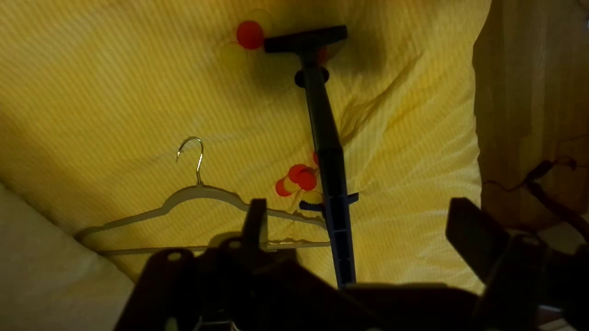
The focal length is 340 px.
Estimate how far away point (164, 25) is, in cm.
37.1
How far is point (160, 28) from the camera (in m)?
0.372
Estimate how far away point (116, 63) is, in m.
0.384
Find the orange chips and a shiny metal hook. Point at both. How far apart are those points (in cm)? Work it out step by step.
Orange chips: pixel (250, 35), depth ≈ 39.1 cm
Shiny metal hook: pixel (198, 169), depth ≈ 48.5 cm
Difference in the image plane ≈ 17.9 cm
Depth difference = 48.5 − 39.1 = 9.4 cm
Distance = √(difference in the image plane² + depth difference²) = √(17.9² + 9.4²) = 20.2 cm
